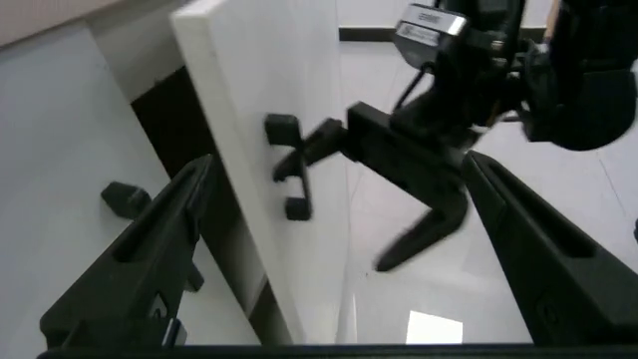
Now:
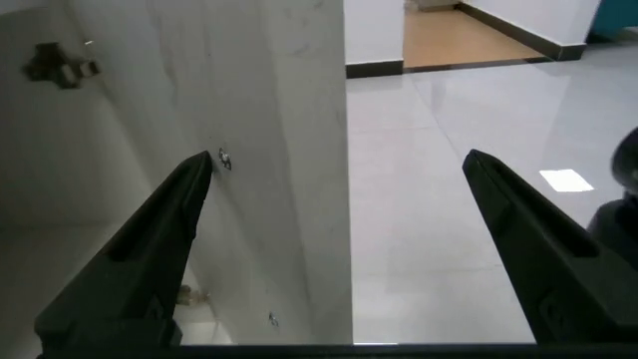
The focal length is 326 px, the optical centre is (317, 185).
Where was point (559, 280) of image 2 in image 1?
on the gripper
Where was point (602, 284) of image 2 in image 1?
on the gripper
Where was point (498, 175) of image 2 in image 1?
on the gripper
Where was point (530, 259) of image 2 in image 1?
on the gripper
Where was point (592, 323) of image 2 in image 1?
on the gripper
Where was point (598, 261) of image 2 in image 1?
on the gripper
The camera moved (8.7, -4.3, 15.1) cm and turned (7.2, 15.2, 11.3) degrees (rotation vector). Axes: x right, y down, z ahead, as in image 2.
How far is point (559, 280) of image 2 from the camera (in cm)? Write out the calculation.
Match in image 1: it moves with the camera, so can't triangulate
Depth by eye ≈ 7.7 cm
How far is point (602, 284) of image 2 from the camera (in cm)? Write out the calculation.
Match in image 1: it moves with the camera, so can't triangulate
Depth by eye ≈ 7.1 cm
